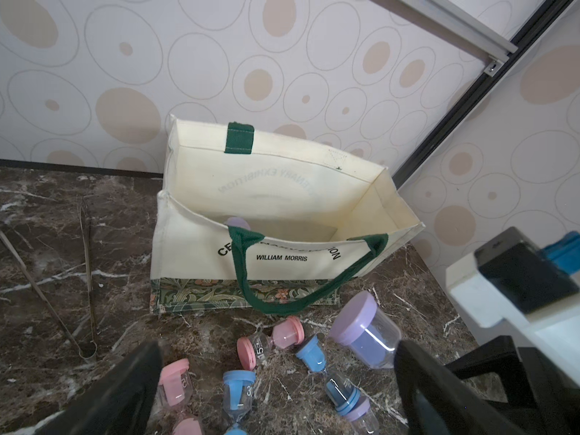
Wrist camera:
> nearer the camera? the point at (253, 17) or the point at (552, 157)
the point at (253, 17)
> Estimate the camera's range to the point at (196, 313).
approx. 37.3 cm
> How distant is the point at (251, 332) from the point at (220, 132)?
approx. 28.9 cm
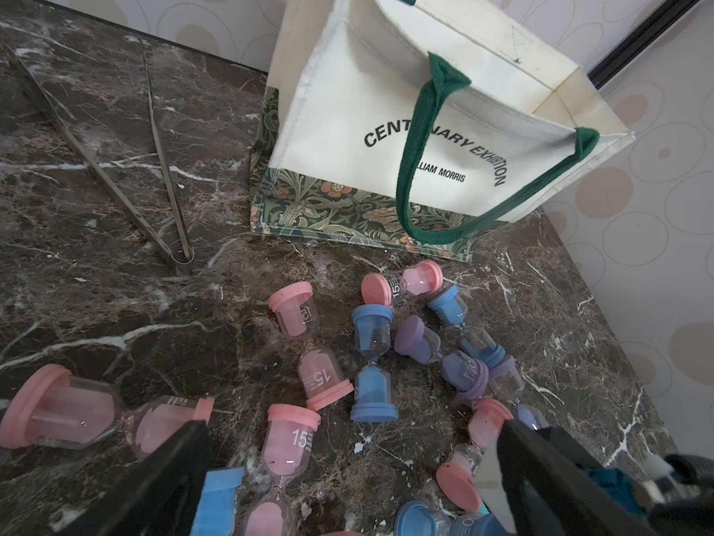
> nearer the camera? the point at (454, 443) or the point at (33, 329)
the point at (33, 329)
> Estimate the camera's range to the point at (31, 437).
approx. 16.6 cm
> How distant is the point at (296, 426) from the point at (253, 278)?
approx. 14.0 cm
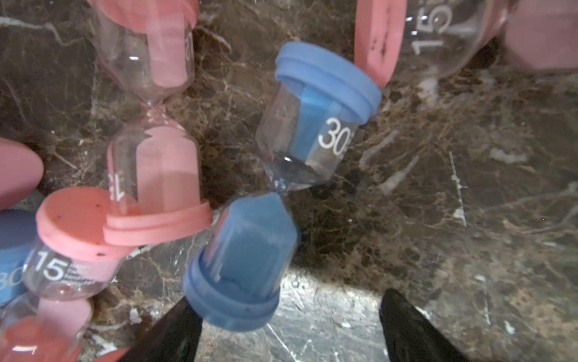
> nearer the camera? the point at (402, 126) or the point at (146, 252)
the point at (402, 126)
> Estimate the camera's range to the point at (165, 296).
approx. 13.6 cm
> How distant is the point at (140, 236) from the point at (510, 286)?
approx. 16.8 cm
